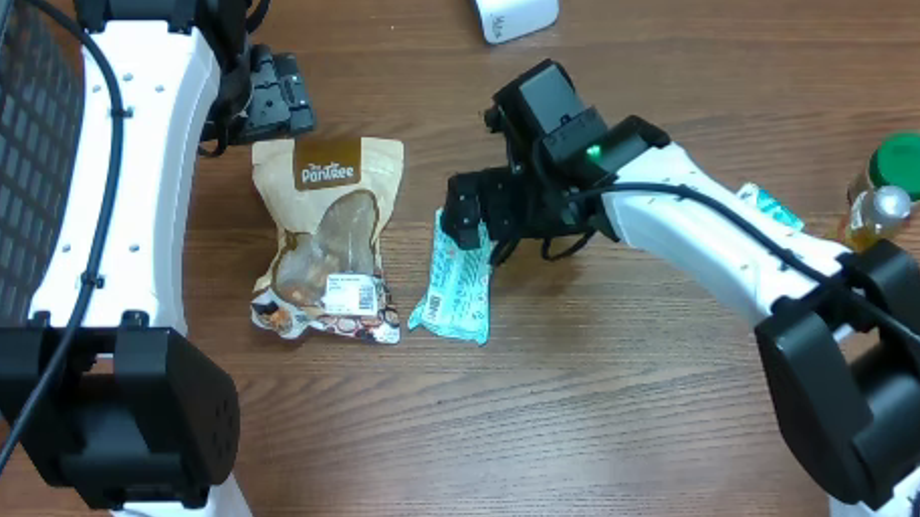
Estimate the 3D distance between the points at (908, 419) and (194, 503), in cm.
39.4
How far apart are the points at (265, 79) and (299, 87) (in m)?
0.033
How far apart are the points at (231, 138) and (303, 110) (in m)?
0.062
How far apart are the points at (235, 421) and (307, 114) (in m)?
0.289
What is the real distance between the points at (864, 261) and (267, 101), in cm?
45.1
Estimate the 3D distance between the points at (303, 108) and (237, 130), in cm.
6.0
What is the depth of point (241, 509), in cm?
61.6
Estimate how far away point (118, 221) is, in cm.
46.5
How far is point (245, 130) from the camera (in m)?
0.698
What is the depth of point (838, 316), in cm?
51.7
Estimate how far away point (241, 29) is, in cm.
57.2
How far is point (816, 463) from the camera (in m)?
0.527
